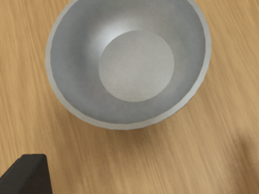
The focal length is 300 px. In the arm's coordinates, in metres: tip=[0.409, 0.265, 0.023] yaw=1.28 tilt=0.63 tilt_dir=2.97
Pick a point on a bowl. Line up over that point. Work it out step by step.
Bowl: pixel (128, 52)
Going straight down, the gripper lands at: (197, 180)
Gap right in the picture ~ -0.040 m
Gap up in the picture ~ 0.082 m
Picture right, in the arm's axes = (cos(yaw), sin(yaw)) = (cos(1.28), sin(1.28)) = (0.287, 0.958)
Picture up, in the arm's axes = (-sin(yaw), cos(yaw)) = (-0.958, 0.287)
Move = gap right * picture right + gap up * picture up = -0.040 * (0.287, 0.958) + 0.082 * (-0.958, 0.287) = (-0.090, -0.015) m
Target = tip + move = (0.409, 0.265) + (-0.090, -0.015) = (0.319, 0.250) m
Distance to move = sqrt((-0.090)**2 + (-0.015)**2) = 0.091 m
Lined up to begin with (within 0.02 m)? 0.091 >= 0.02, so no
